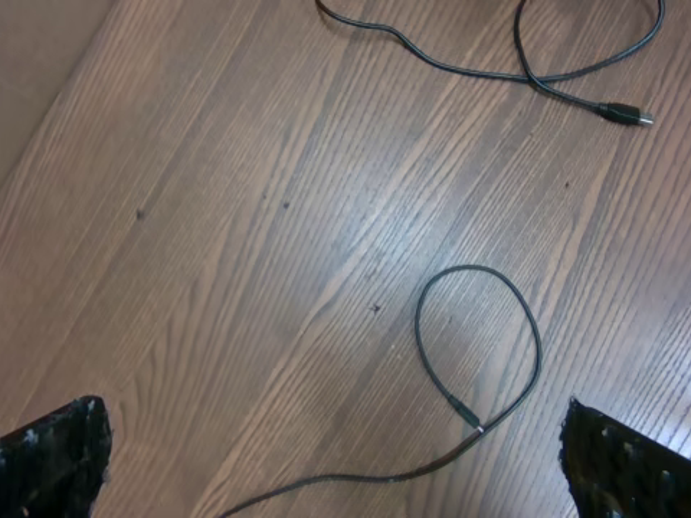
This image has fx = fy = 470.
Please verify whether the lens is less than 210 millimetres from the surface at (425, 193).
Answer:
No
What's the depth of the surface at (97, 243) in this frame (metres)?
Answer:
0.49 metres
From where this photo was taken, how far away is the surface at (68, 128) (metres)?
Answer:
0.51 metres
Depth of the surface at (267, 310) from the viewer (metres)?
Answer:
0.46 metres
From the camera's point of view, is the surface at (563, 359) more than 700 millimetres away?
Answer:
No
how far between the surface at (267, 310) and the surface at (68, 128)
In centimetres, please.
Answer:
31 centimetres
